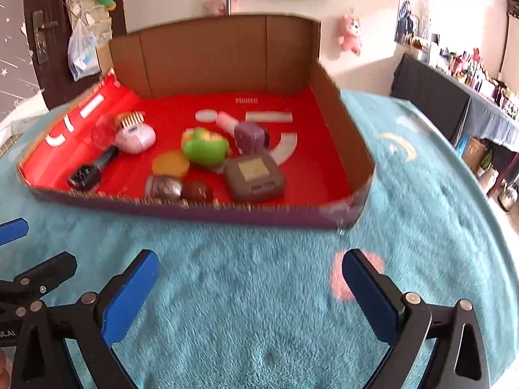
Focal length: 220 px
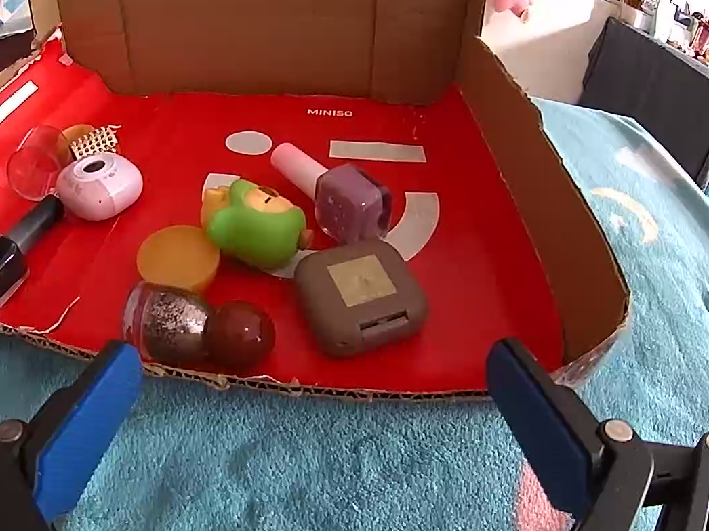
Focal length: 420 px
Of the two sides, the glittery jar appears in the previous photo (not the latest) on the left.
